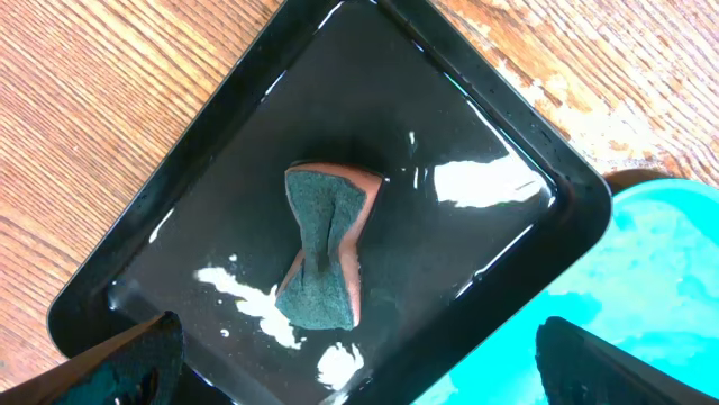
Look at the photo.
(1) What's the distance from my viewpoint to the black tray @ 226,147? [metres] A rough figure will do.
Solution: 0.22 metres
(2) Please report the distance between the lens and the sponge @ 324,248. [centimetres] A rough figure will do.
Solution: 20 centimetres
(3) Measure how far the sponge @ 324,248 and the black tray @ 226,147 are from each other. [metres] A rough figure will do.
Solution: 0.08 metres
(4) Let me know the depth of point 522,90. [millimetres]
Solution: 207 millimetres
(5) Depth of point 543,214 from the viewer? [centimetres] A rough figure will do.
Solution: 22 centimetres
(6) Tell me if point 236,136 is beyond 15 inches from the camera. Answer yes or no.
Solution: No
